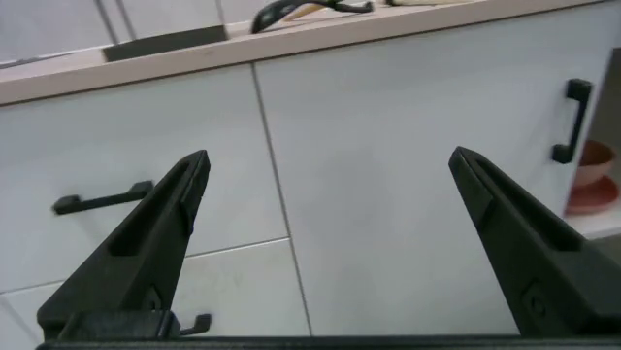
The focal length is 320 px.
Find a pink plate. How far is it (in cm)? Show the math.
Location: (594, 197)
Endpoints: (586, 185), (597, 212)
Apparent span = √((597 − 586)² + (212 − 185)²) = 29 px
Physical span ≈ 5.4 cm
Depth = focal length × physical span ÷ apparent span = 320 × 5.4 ÷ 29 = 59.6 cm
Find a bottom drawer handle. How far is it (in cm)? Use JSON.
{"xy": [70, 204], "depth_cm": 34.0}
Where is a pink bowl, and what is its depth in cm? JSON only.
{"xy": [598, 156], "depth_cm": 59.6}
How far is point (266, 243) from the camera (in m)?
0.408
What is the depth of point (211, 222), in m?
0.385
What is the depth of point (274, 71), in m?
0.312
